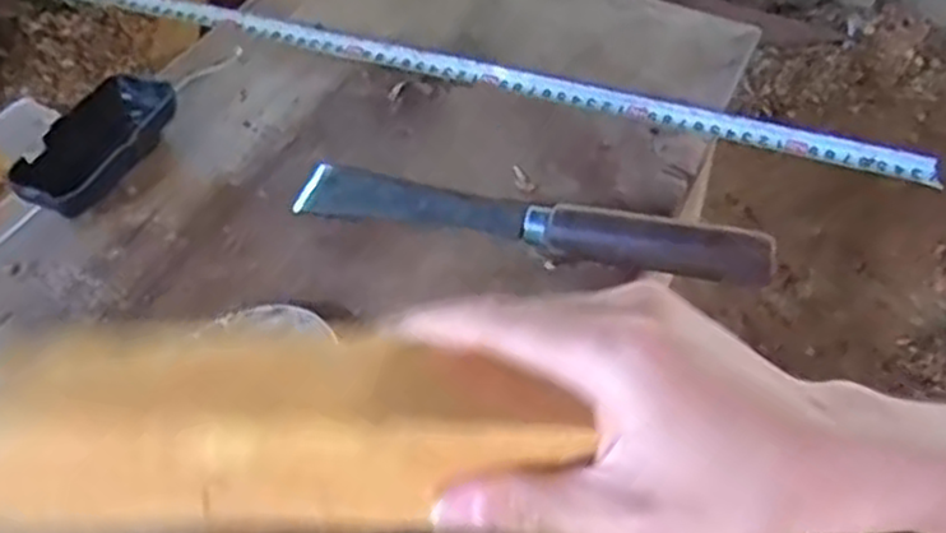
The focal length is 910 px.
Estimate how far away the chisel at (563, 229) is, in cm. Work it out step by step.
Endpoints: (303, 189), (777, 263)
Physical size ~ 26.2 cm
Size in pixels = sqrt((777 - 303)**2 + (263 - 189)**2) = 480 px
Distance from the camera = focal length * physical size / size in pixels = 910 * 26.2 / 480 = 49.7 cm
